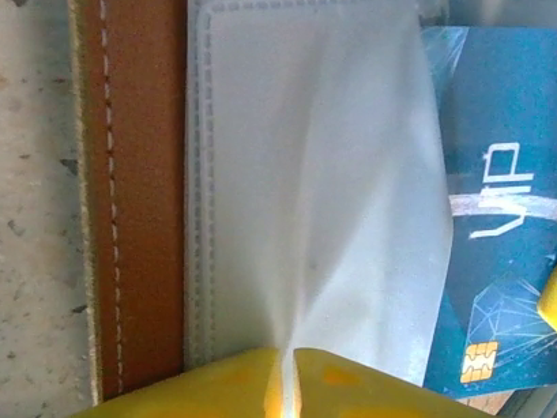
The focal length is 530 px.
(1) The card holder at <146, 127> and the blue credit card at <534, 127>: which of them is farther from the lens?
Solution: the blue credit card
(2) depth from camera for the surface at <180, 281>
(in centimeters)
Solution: 7.8 centimetres
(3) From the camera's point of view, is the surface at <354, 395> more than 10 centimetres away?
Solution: no
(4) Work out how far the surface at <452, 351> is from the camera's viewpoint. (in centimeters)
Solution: 11.9 centimetres
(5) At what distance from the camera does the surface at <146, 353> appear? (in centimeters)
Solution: 7.8 centimetres
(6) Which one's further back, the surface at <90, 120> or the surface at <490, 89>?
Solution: the surface at <490, 89>
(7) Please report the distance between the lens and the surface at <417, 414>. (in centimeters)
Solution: 7.0 centimetres
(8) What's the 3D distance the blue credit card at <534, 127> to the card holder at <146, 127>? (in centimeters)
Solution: 7.5 centimetres
